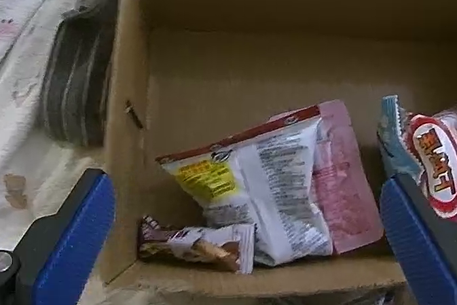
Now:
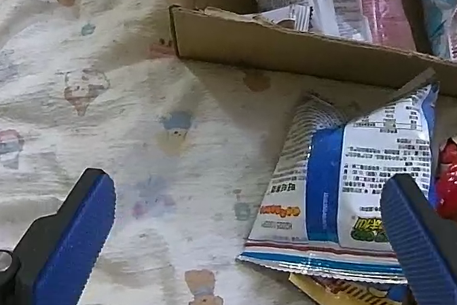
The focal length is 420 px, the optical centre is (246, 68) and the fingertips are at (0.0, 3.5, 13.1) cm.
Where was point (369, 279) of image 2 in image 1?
out of view
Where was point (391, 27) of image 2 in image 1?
[352, 199]
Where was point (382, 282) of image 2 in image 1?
out of view
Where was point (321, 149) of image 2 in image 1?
out of view
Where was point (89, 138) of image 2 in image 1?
out of view
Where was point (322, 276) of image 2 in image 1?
out of view
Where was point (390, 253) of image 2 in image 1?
out of view
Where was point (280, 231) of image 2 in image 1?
out of view
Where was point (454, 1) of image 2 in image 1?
[417, 169]
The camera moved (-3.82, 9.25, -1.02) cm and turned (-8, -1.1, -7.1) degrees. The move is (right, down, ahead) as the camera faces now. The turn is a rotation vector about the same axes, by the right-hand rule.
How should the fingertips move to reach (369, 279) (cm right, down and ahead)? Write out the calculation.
In image 1: out of view, so can't triangulate
Depth ≈ 17.3 cm
Right of the camera ≈ 5.8 cm
Down from the camera ≈ 9.9 cm
From the fingertips = (right, down, depth) − fingertips = (5.8, 9.9, 17.3) − (0.0, 3.5, 13.1) = (5.8, 6.4, 4.2) cm
Between the fingers? no
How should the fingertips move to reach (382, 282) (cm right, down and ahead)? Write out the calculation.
In image 1: out of view, so can't triangulate
Depth ≈ 17.0 cm
Right of the camera ≈ 6.4 cm
Down from the camera ≈ 10.0 cm
From the fingertips = (right, down, depth) − fingertips = (6.4, 10.0, 17.0) − (0.0, 3.5, 13.1) = (6.4, 6.5, 3.9) cm
Between the fingers? no
